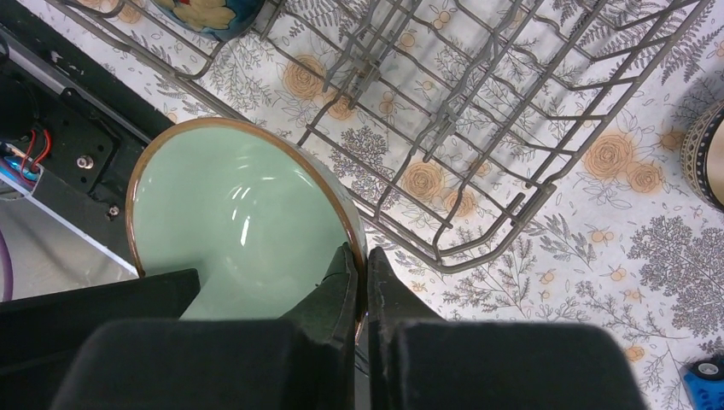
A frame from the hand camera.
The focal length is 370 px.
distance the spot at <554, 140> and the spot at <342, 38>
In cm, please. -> 21.5 cm.
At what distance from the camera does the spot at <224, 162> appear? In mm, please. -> 172 mm.
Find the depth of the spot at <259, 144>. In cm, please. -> 15.8 cm.
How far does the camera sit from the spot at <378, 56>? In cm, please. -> 33.2 cm.
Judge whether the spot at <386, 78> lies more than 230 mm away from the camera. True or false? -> True.
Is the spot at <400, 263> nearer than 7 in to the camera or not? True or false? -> False.
